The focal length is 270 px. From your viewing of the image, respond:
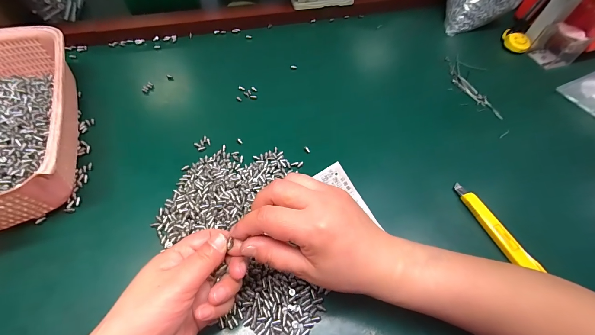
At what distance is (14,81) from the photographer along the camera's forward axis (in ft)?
1.306

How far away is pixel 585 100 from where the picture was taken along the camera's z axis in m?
0.490

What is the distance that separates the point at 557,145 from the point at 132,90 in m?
0.768

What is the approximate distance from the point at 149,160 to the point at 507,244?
44.0 cm

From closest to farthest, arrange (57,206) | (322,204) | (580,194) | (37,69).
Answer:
1. (322,204)
2. (57,206)
3. (37,69)
4. (580,194)

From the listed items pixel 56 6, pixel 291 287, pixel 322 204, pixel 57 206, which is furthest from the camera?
pixel 56 6

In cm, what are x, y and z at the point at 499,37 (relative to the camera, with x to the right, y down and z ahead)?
(40.8, -26.1, 55.4)

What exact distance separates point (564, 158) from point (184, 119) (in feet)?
2.265

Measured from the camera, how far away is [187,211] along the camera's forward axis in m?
0.307

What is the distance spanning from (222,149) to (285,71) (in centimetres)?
19.3

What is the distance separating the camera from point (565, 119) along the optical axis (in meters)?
0.493

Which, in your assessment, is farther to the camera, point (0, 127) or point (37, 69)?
point (37, 69)

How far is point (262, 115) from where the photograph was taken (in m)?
0.416

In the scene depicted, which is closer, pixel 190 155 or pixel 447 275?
pixel 447 275

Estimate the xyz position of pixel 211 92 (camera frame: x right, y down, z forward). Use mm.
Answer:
(-135, -117, 432)

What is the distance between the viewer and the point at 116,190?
1.108 feet

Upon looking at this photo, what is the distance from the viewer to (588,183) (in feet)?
1.657

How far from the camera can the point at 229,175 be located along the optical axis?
1.102 ft

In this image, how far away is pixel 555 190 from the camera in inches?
23.34

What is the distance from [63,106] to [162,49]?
0.762 feet

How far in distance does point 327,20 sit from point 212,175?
426 mm

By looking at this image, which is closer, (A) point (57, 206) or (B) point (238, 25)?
(A) point (57, 206)

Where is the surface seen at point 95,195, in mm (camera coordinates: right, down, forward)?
(-242, 33, 329)
